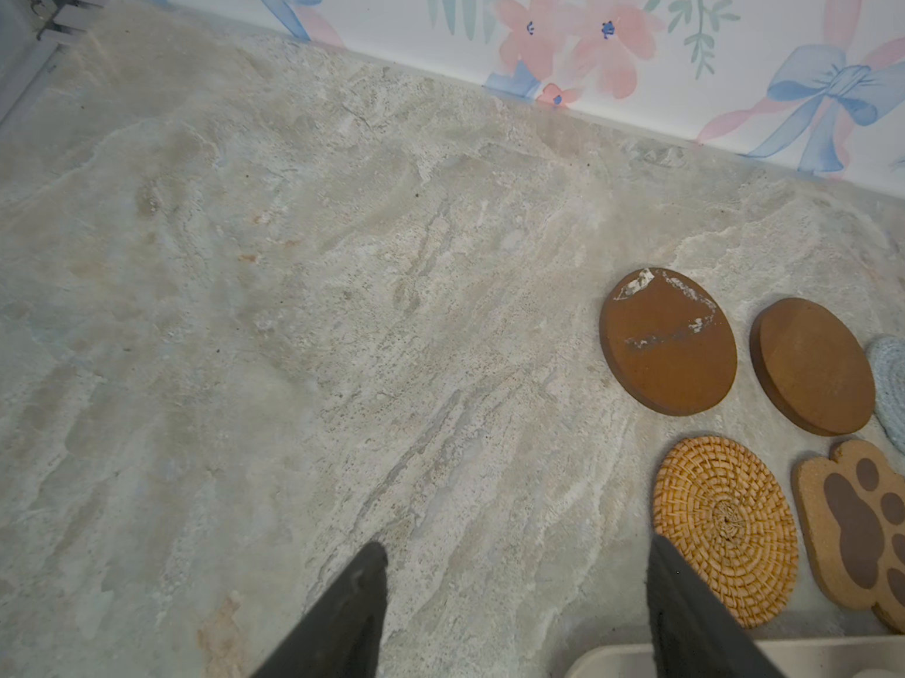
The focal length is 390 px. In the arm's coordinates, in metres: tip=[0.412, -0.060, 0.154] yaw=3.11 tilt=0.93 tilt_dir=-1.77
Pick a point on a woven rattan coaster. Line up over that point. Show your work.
Woven rattan coaster: pixel (720, 508)
Where the gripper would land: (450, 550)
Gap right in the image ≈ 0.177 m
Gap up in the image ≈ 0.021 m
Image right, in the arm's axes = (cos(yaw), sin(yaw)) = (cos(3.11), sin(3.11)) = (-1.000, 0.032)
Image up, in the arm's axes = (-sin(yaw), cos(yaw)) = (-0.032, -1.000)
Move = gap right × image right + gap up × image up = 0.177 × (-1.000, 0.032) + 0.021 × (-0.032, -1.000) = (-0.178, -0.015) m
Target = tip + move = (0.412, -0.060) + (-0.178, -0.015) = (0.234, -0.075) m
Length of the move = √((-0.178)² + (-0.015)²) = 0.179 m
Lined up before moving (within 0.02 m)? 0.179 ≥ 0.02, so no
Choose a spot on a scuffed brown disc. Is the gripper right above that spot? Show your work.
Scuffed brown disc: pixel (666, 332)
Where the gripper would land: (450, 550)
Gap right in the image ≈ 0.151 m
Gap up in the image ≈ 0.133 m
Image right, in the arm's axes = (cos(yaw), sin(yaw)) = (cos(3.11), sin(3.11)) = (-1.000, 0.032)
Image up, in the arm's axes = (-sin(yaw), cos(yaw)) = (-0.032, -1.000)
Move = gap right × image right + gap up × image up = 0.151 × (-1.000, 0.032) + 0.133 × (-0.032, -1.000) = (-0.155, -0.128) m
Target = tip + move = (0.412, -0.060) + (-0.155, -0.128) = (0.257, -0.188) m
Length of the move = √((-0.155)² + (-0.128)²) = 0.201 m
Lined up (within 0.02 m)? 0.201 ≥ 0.02, so no
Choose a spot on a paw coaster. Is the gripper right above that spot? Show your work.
Paw coaster: pixel (880, 559)
Where the gripper would land: (450, 550)
Gap right in the image ≈ 0.300 m
Gap up in the image ≈ -0.011 m
Image right, in the arm's axes = (cos(yaw), sin(yaw)) = (cos(3.11), sin(3.11)) = (-1.000, 0.032)
Image up, in the arm's axes = (-sin(yaw), cos(yaw)) = (-0.032, -1.000)
Move = gap right × image right + gap up × image up = 0.300 × (-1.000, 0.032) + (-0.011) × (-0.032, -1.000) = (-0.300, 0.021) m
Target = tip + move = (0.412, -0.060) + (-0.300, 0.021) = (0.112, -0.039) m
Length of the move = √((-0.300)² + 0.021²) = 0.301 m
Lined up (within 0.02 m)? 0.301 ≥ 0.02, so no
